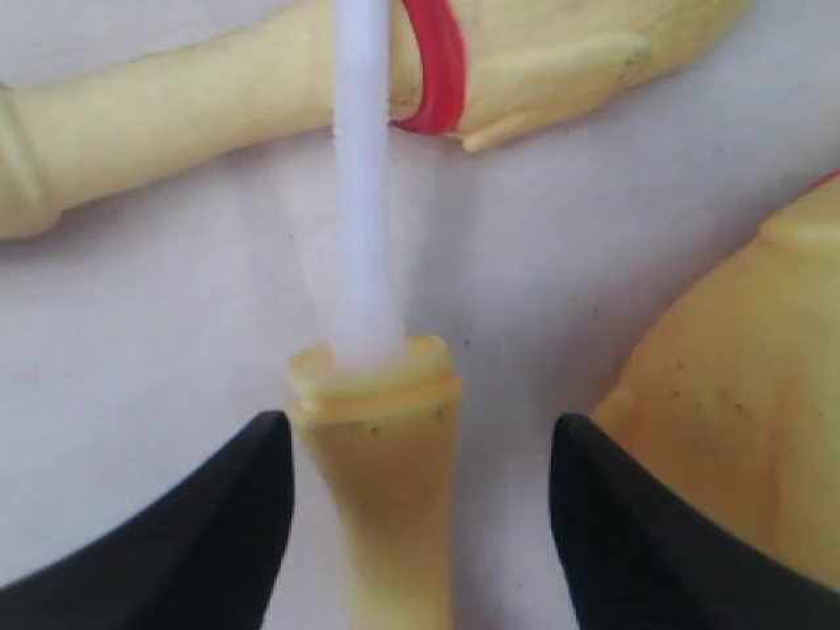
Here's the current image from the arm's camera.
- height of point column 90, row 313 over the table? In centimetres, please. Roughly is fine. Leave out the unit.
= 0
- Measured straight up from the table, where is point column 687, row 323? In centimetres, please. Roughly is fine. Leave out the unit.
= 4
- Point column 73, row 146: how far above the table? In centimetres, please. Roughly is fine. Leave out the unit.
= 4
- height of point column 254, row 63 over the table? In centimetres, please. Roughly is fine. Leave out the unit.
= 5
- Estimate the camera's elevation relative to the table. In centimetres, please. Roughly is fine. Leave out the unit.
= 18
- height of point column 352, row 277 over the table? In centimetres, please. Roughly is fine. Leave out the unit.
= 4
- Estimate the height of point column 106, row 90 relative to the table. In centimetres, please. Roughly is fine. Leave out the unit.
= 4
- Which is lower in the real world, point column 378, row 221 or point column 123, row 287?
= point column 123, row 287
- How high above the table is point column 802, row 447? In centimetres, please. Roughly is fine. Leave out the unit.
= 7
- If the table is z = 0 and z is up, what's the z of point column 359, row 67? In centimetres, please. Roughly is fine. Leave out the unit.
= 5
